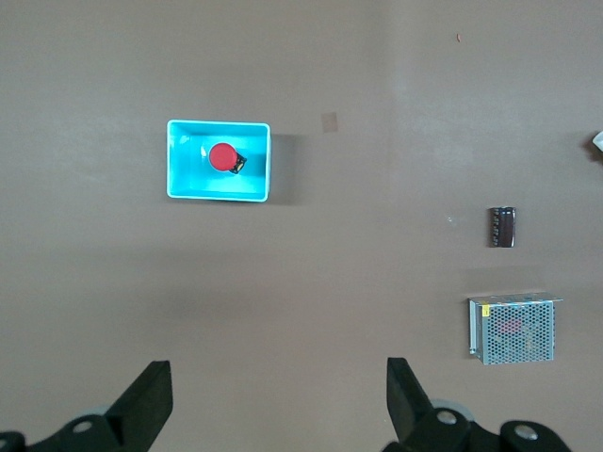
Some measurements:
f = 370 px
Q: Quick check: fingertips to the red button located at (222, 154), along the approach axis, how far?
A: 35.2 cm.
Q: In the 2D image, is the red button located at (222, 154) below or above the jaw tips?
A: Above.
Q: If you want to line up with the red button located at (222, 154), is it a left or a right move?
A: Left.
